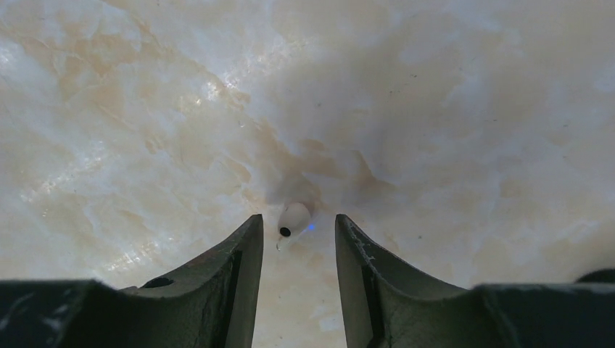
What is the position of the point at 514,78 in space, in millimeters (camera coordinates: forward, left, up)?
(126, -84, 40)

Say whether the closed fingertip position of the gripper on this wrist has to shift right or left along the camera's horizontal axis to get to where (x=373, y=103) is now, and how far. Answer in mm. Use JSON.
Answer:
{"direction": "right", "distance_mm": 32}

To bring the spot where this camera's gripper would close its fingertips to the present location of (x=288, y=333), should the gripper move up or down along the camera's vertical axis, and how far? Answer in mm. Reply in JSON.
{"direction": "down", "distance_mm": 81}

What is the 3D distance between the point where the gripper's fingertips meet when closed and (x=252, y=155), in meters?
0.04

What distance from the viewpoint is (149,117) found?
0.15 metres

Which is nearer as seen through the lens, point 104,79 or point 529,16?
point 529,16

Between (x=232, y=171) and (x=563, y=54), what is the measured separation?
14.8 cm

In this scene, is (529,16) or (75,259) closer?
(529,16)

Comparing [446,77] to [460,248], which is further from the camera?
[460,248]

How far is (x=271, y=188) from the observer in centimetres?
15.7

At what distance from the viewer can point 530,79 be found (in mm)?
126

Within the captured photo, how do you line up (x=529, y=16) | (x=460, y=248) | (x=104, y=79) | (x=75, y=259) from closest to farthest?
(x=529, y=16) → (x=104, y=79) → (x=460, y=248) → (x=75, y=259)

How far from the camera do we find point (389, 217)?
6.25 inches

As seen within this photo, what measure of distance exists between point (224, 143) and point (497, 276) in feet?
0.53

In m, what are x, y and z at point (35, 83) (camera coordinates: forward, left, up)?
(0.143, 0.125, 0.043)

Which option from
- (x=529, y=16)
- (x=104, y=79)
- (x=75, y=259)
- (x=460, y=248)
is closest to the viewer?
(x=529, y=16)

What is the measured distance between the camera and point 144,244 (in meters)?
0.18

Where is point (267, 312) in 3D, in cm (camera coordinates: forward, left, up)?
(19.4, 2.5, -8.5)

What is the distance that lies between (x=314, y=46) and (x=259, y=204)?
3.16 inches

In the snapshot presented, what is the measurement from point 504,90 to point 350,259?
3.81 inches

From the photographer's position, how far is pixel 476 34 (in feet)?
0.40

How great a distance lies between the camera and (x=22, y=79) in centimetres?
14.3

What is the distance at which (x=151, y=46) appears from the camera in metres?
0.13

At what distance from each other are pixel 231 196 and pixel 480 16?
5.26 inches

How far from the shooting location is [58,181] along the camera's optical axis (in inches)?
6.50

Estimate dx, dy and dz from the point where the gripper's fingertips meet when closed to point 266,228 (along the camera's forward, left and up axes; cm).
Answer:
(1.9, 1.8, -0.7)

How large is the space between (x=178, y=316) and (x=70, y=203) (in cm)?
16.6
